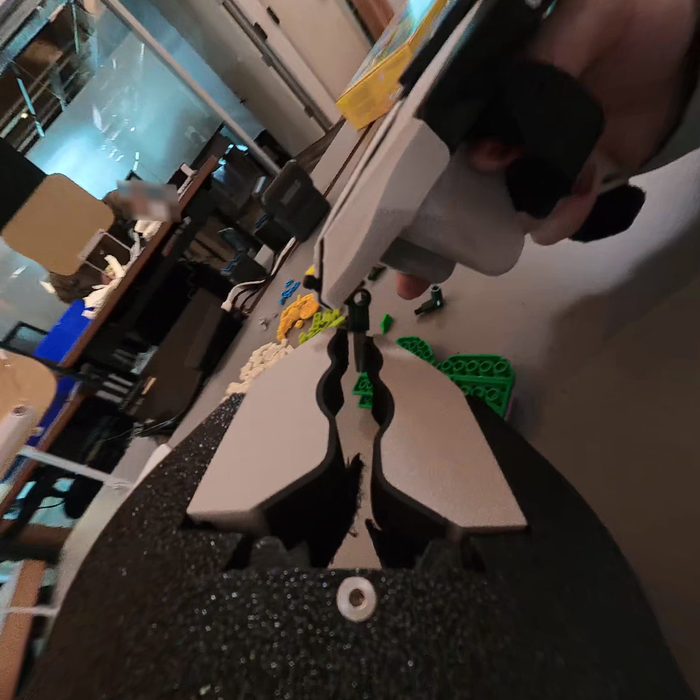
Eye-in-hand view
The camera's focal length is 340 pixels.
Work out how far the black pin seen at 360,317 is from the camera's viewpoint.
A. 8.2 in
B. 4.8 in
B.
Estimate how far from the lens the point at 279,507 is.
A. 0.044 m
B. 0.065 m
B.
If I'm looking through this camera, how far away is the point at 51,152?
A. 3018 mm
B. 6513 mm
A.
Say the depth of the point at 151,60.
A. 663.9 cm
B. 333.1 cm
B.
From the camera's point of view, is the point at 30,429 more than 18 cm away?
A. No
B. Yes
B.
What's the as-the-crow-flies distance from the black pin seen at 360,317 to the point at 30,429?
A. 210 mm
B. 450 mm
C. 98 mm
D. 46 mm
B.
